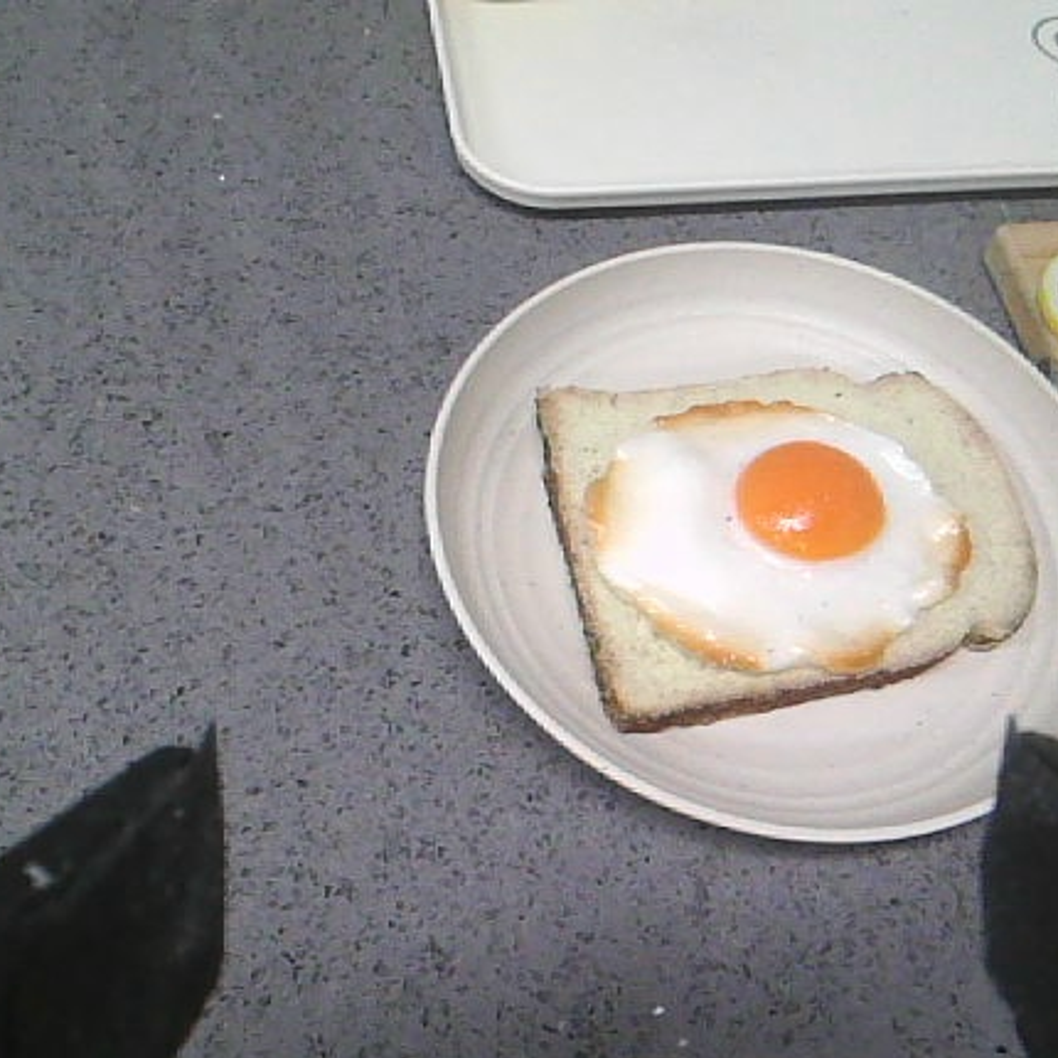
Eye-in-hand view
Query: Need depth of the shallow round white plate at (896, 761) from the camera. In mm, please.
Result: 317 mm.
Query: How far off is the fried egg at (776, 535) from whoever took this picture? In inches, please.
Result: 12.8 in.
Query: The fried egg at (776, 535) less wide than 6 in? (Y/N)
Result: Y.
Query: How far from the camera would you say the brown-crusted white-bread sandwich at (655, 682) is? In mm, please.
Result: 307 mm.
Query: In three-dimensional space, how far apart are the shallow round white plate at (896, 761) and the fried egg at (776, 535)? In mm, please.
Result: 67 mm.
